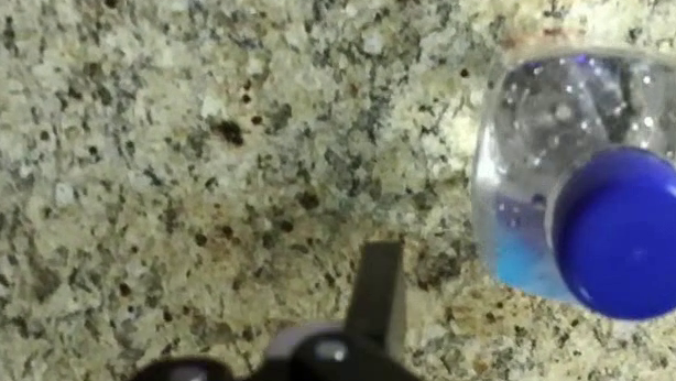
- which is nearer, the speckled tan granite counter located at (185, 130) or the round blue cap located at (633, 232)
- The round blue cap.
- Tell me the distance from the viewpoint to the spot at (520, 177). Measure in metres.
- About 0.191 metres.
- Is the spot at (443, 365) less than 0.56 metres out from the lens?
- Yes.
- Say the depth of the spot at (322, 134). Measure in metres.
- About 0.336 metres.
- distance from camera to the spot at (421, 222) (metres)?
- About 0.337 metres.
- By what amount is the spot at (176, 279) deeper than the spot at (599, 187) (metres)?
- About 0.219 metres.
